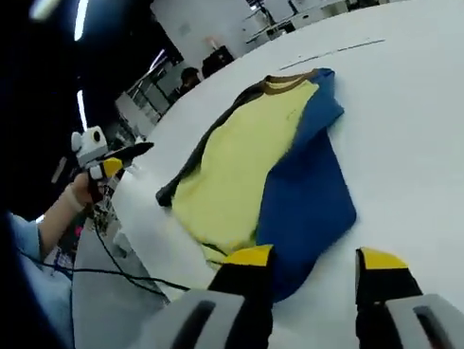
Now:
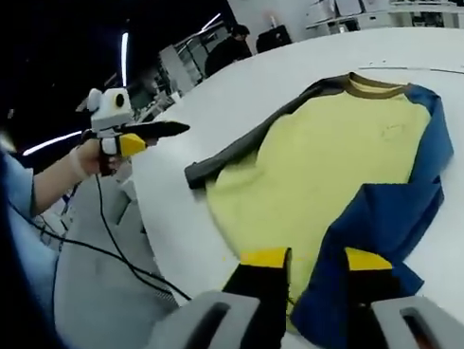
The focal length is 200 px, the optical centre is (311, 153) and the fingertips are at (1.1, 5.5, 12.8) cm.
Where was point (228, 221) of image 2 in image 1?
[186, 217]
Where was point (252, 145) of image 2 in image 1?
[196, 158]
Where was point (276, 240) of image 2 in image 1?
[224, 228]
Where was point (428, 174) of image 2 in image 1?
[308, 136]
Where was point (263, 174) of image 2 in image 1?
[206, 178]
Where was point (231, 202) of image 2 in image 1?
[186, 205]
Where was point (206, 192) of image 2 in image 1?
[172, 205]
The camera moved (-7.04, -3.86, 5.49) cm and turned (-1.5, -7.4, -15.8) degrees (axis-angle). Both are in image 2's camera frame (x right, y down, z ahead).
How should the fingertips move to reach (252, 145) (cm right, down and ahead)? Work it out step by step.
In image 1: (196, 158)
Lens distortion: too large to triangulate
Estimated depth ~ 29.5 cm
Right of the camera ~ -9.0 cm
Down from the camera ~ -1.1 cm
Offset = (right, down, depth) - fingertips = (-9.0, -1.1, 29.5) - (1.1, 5.5, 12.8) = (-10.1, -6.6, 16.7) cm
Between the fingers? no
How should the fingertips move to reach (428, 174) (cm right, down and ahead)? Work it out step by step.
In image 1: (308, 136)
Lens distortion: too large to triangulate
Estimated depth ~ 14.9 cm
Right of the camera ~ 10.0 cm
Down from the camera ~ 1.9 cm
Offset = (right, down, depth) - fingertips = (10.0, 1.9, 14.9) - (1.1, 5.5, 12.8) = (8.9, -3.6, 2.1) cm
Between the fingers? no
